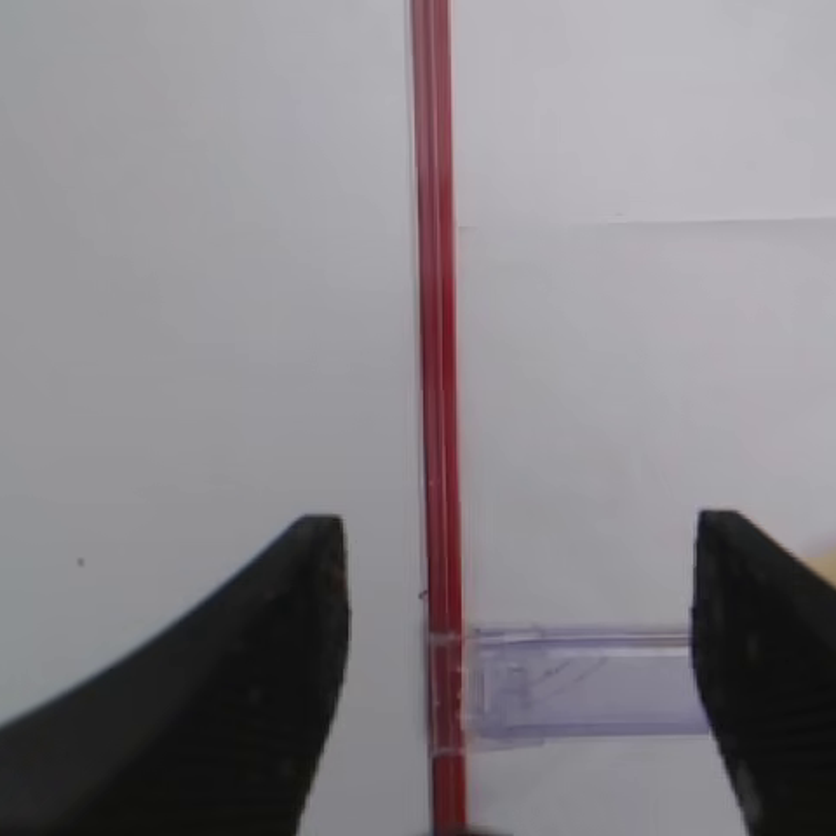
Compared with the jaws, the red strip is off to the left.
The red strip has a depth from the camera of 253 mm.
